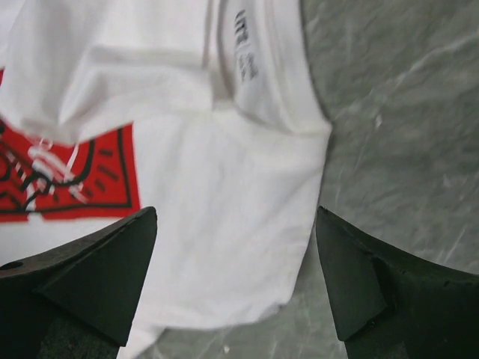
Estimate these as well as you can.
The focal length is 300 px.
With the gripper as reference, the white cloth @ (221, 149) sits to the left.
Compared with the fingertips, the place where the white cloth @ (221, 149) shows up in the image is higher.
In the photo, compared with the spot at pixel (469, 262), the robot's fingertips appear higher.
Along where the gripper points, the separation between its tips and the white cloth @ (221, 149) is 3.8 in.
